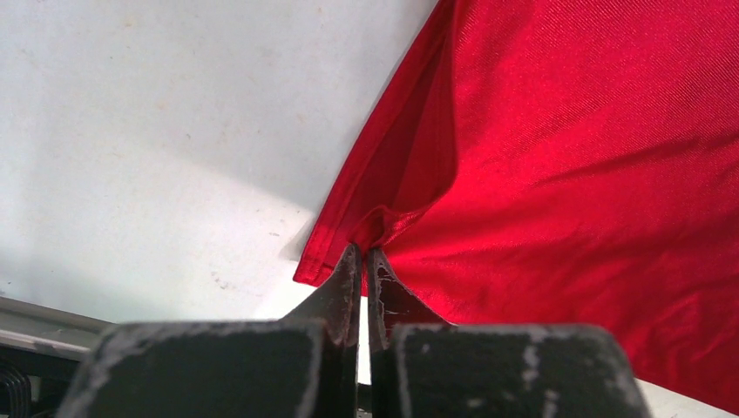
- The surface at (566, 241) is further than the surface at (457, 37) by how much?
- Looks like 2.3 in.
- Distance from the surface at (713, 28) to the surface at (152, 272)?
- I'd say 9.0 in.
- Which is closer to the camera if you compare the surface at (271, 201) and the surface at (108, 382)?
- Looks like the surface at (108, 382).
- Can you tell how far the surface at (152, 272) is from the camera?
- 6.2 in, roughly.
- Need the farther of the surface at (252, 286) and the surface at (713, 28) from the camera.
- The surface at (252, 286) is the more distant one.
- how far the surface at (271, 201) from the surface at (566, 241)
- approx 5.3 in
- Estimate how far the surface at (108, 382) lies from the surface at (252, 286) in the physical scene.
- Around 5.7 in.
